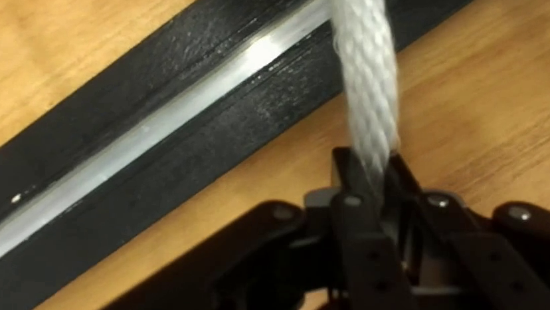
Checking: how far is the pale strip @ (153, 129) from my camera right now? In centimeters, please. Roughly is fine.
It's roughly 21 cm from the lens.

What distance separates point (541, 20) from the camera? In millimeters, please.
Estimated at 237 mm.

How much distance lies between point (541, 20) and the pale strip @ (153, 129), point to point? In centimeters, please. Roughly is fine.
About 19 cm apart.

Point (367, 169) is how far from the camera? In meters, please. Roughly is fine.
Depth: 0.16 m.

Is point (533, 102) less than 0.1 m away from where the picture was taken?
No

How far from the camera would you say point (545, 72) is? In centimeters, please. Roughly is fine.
Around 24 cm.

